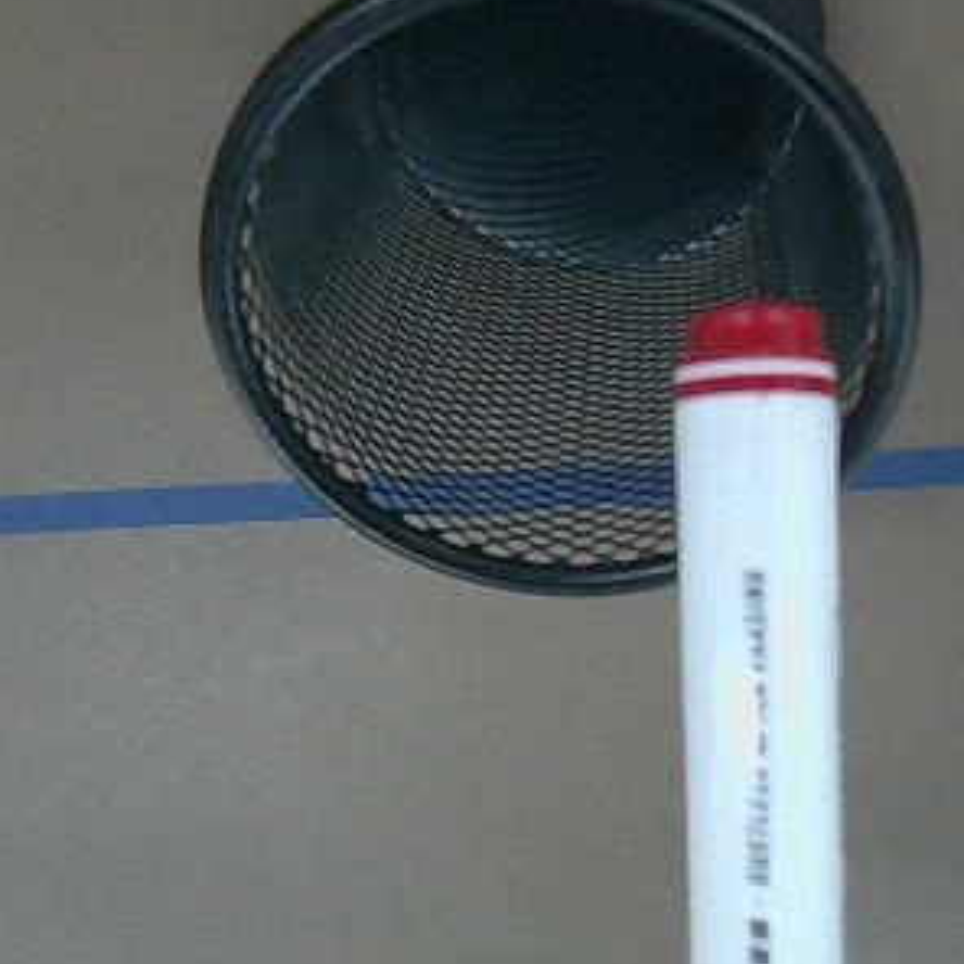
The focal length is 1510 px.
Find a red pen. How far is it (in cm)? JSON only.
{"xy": [763, 835], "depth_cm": 12.6}
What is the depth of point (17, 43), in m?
0.27
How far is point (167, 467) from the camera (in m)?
0.33
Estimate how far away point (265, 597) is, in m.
0.35
